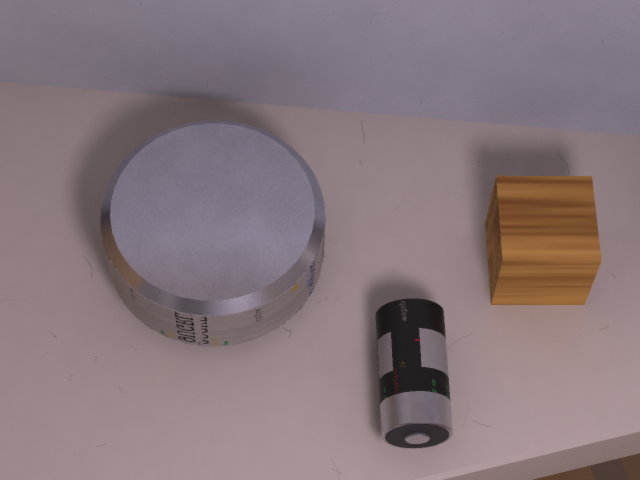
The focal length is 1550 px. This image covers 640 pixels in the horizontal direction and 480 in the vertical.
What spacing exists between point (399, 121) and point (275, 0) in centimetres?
8.8

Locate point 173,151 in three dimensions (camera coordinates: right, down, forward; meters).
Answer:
(-0.056, -0.034, 0.596)

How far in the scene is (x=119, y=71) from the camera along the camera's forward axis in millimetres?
638

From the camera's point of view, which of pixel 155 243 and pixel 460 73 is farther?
pixel 460 73

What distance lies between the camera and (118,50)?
62.5 cm

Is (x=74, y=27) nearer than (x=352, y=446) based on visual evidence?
No

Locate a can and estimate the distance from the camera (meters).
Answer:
(213, 232), 0.579 meters

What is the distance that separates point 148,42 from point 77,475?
173 mm

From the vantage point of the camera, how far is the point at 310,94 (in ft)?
2.100

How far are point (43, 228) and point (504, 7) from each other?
201mm

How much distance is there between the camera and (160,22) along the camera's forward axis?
0.606 metres

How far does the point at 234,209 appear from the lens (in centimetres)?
58.4

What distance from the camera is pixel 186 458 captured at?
573 millimetres

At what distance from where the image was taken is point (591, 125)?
0.642 metres

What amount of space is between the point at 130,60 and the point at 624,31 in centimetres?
19.7

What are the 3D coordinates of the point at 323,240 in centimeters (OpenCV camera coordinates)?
(0.1, 0.0, 59.1)

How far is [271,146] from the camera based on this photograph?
598 mm

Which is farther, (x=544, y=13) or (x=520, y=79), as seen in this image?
(x=520, y=79)
